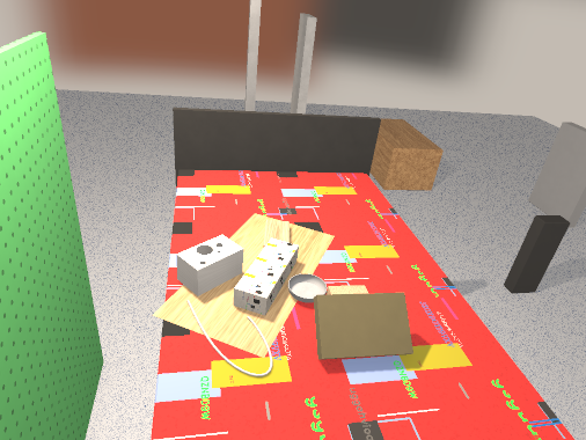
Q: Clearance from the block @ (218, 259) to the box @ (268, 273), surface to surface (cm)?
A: 2.6 cm
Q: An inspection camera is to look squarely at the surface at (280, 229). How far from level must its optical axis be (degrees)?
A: 90 deg
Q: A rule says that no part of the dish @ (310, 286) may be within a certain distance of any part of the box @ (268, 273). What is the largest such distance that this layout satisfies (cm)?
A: 1.3 cm
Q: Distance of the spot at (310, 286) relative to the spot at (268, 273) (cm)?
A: 10.0 cm
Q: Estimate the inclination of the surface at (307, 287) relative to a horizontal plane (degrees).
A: 2 deg
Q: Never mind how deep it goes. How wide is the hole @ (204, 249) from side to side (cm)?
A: 3.3 cm
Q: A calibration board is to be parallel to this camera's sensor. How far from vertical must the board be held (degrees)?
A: 30 deg
